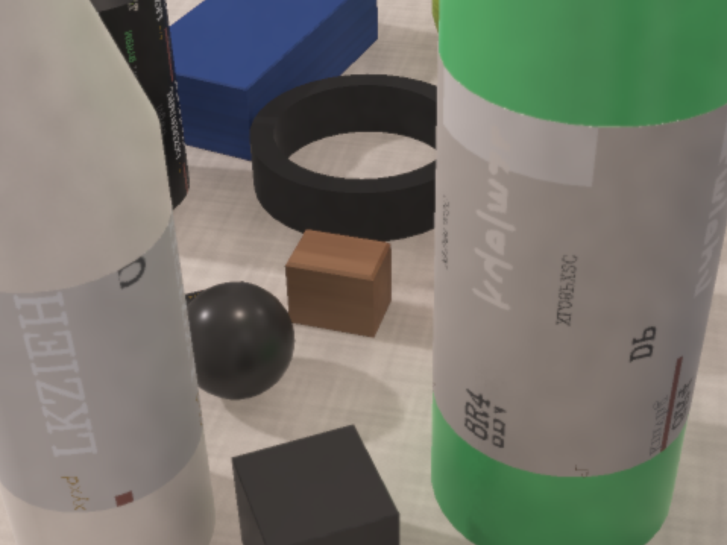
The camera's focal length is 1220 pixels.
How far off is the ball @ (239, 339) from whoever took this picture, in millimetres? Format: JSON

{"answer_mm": 392}

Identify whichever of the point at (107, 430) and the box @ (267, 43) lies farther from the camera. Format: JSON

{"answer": "box @ (267, 43)"}

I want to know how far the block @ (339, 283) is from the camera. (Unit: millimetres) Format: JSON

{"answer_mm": 429}

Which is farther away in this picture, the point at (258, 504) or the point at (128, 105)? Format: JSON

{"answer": "point at (258, 504)"}

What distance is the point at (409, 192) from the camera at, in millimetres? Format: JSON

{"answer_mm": 477}

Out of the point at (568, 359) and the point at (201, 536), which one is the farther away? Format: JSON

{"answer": "point at (201, 536)"}

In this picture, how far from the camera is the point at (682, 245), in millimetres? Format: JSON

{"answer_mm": 290}

